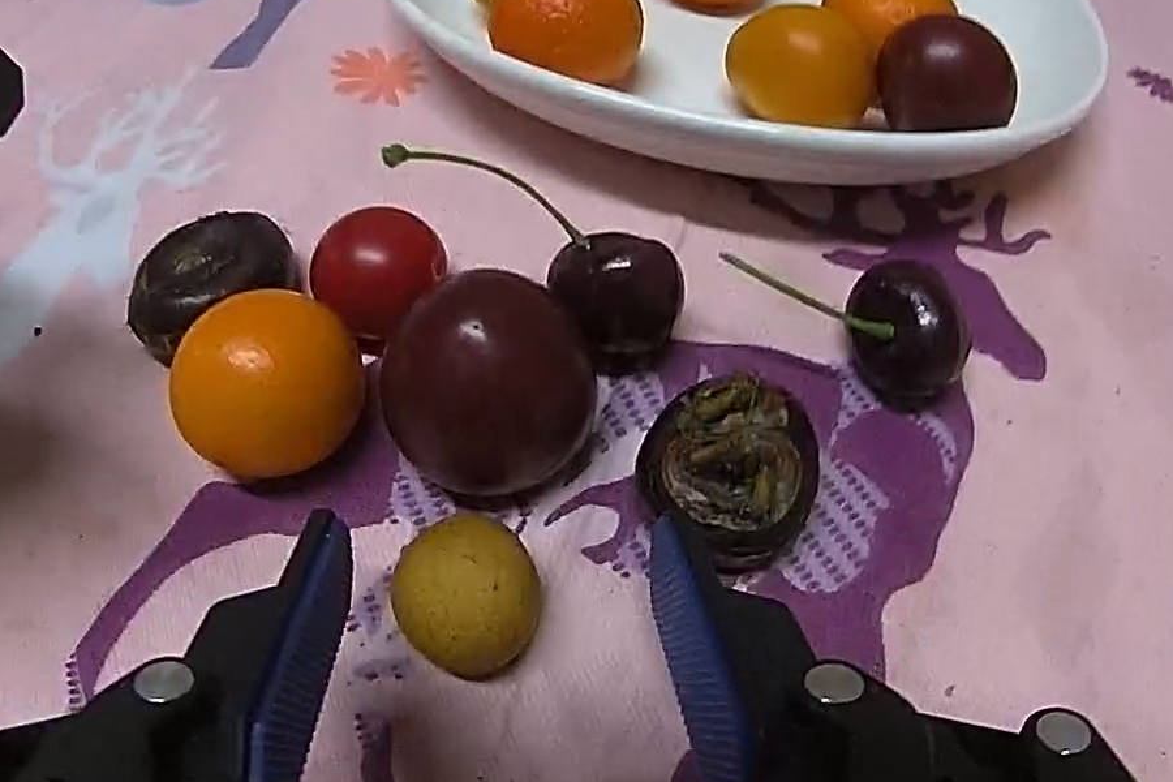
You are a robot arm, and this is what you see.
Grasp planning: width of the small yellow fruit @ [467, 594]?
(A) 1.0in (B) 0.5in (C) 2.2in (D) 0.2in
(A)
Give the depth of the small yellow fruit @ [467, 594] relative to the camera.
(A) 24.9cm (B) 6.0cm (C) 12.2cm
(C)
